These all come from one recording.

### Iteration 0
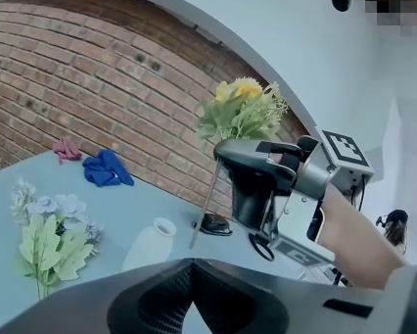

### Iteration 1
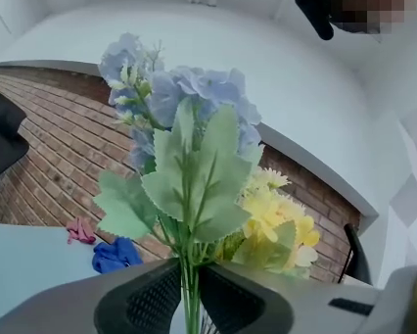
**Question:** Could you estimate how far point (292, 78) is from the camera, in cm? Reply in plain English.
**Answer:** Looking through the camera, point (292, 78) is about 73.4 cm away.

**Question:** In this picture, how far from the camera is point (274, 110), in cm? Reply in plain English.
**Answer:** Seen from the camera, point (274, 110) lies at a depth of 59.7 cm.

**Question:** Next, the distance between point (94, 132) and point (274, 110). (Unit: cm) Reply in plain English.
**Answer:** Straight-line distance, point (94, 132) to point (274, 110): 81.3 cm.

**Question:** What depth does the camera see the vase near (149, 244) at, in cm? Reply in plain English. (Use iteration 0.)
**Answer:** The vase near (149, 244) lies at roughly 18.2 cm from the camera.

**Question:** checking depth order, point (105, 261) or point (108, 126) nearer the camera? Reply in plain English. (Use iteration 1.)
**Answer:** Between point (105, 261) and point (108, 126), the one closer to the camera is point (105, 261).

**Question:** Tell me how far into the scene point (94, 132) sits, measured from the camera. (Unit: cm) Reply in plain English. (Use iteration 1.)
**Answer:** Measured from the camera, point (94, 132) is 58.2 cm away.

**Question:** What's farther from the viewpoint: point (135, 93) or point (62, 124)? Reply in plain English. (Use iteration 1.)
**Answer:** As for point (135, 93) and point (62, 124), the farther away is point (62, 124).

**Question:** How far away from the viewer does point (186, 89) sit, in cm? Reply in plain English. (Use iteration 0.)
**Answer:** The camera is separated from point (186, 89) by 56.9 cm.

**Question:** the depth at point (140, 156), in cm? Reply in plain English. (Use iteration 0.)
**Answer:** The z-distance from the camera to point (140, 156) is 57.8 cm.

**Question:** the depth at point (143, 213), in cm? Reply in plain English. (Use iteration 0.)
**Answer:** Judging by eye, point (143, 213) is 39.5 cm from the camera.

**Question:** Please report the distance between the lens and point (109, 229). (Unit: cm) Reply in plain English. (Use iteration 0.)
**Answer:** In camera coordinates, point (109, 229) has a depth of 26.1 cm.

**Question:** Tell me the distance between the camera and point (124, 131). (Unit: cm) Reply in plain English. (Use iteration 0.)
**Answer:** The distance from the camera to point (124, 131) is 53.3 cm.

